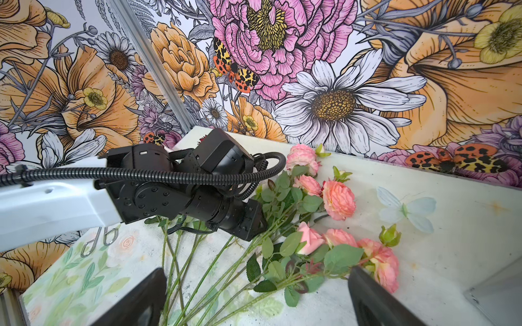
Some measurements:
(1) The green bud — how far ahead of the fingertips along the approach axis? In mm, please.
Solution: 169 mm more.
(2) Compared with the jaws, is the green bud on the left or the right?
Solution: That's right.
